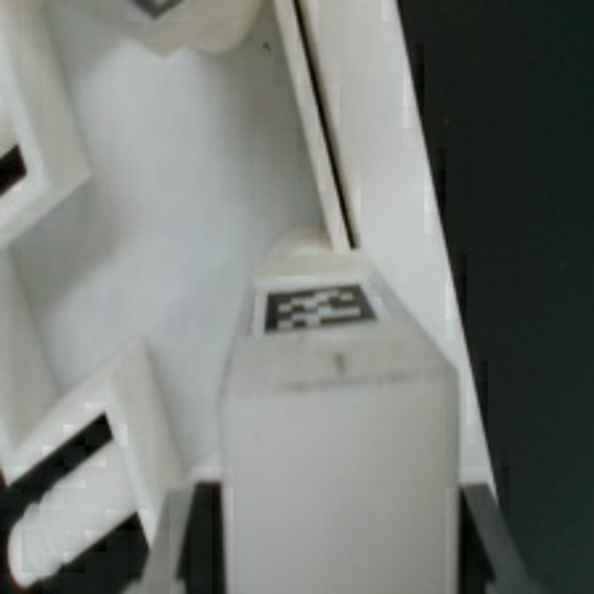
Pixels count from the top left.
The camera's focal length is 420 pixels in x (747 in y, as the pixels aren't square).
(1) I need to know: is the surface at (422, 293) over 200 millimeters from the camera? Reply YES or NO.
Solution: NO
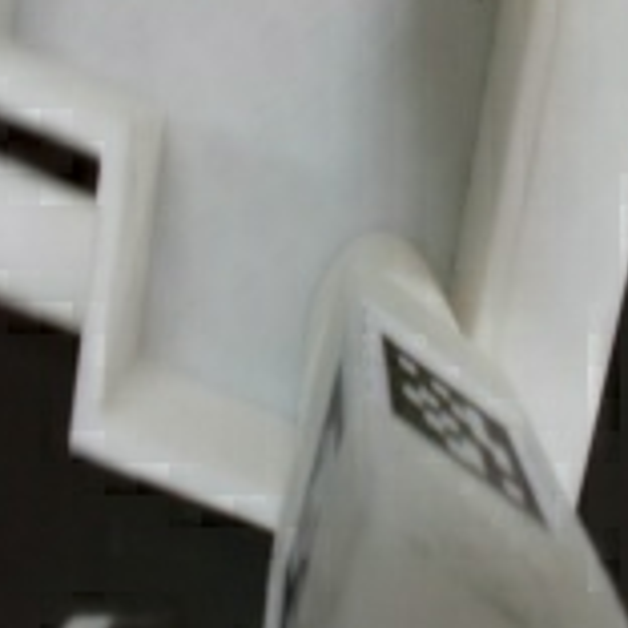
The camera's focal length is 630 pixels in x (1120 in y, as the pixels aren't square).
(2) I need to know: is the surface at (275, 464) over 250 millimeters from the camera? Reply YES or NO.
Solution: NO
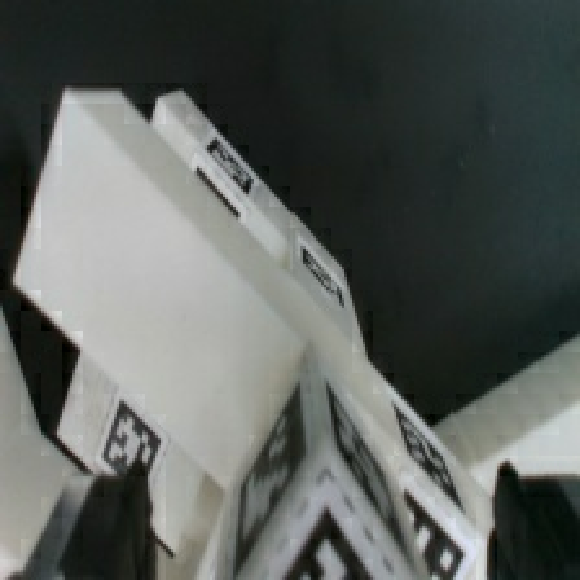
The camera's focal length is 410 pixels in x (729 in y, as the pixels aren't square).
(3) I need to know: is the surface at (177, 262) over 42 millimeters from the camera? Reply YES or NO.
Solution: YES
